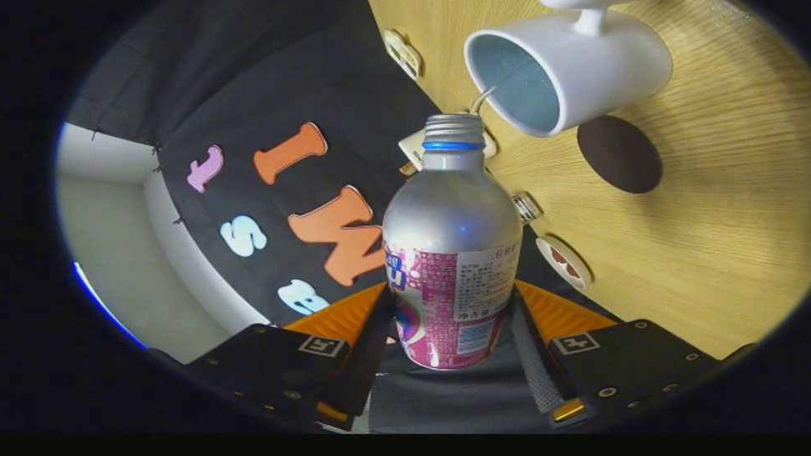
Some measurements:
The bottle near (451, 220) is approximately 5.8cm in width.
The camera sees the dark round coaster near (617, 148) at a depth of 20.8cm.
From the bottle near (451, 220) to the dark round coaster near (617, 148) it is 19.8cm.
